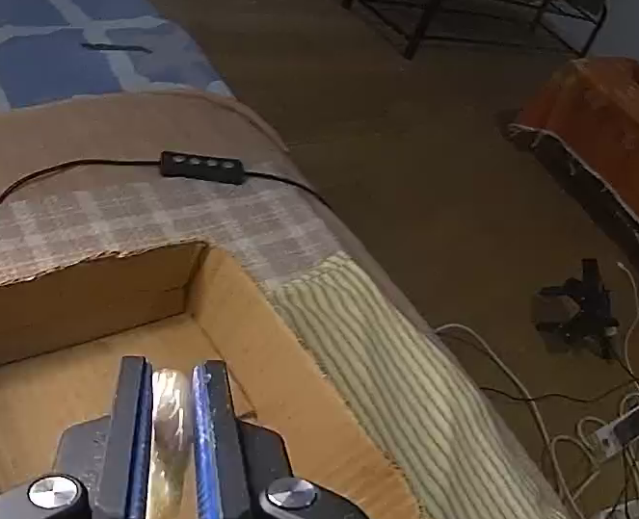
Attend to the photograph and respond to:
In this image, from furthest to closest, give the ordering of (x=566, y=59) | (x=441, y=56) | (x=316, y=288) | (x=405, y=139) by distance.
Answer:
(x=566, y=59)
(x=441, y=56)
(x=405, y=139)
(x=316, y=288)

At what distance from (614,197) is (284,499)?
1620mm

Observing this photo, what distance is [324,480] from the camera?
1.017ft

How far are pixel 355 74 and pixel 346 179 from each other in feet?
1.570

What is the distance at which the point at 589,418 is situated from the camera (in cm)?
96.7

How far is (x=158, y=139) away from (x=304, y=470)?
30.7cm

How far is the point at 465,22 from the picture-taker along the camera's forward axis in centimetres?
223.7

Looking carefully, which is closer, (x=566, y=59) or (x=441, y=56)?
(x=441, y=56)

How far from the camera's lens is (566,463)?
866 millimetres

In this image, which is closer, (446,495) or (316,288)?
(446,495)

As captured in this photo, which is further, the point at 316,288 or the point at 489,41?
the point at 489,41

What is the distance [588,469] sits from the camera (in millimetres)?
877

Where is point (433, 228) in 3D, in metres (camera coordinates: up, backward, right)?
(0.059, -1.171, 0.229)

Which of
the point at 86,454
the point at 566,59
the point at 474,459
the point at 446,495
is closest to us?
the point at 86,454

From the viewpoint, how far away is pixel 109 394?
12.08 inches

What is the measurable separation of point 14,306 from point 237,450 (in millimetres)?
229

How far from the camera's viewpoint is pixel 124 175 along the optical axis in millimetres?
437

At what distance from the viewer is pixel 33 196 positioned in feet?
1.266

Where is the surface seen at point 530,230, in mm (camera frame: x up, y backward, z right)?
(60, -1321, 495)

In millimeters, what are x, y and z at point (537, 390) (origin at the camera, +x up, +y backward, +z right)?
(-222, -963, 384)

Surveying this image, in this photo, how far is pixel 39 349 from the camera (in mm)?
299

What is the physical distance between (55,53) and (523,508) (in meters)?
0.592

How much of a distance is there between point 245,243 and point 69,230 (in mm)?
129
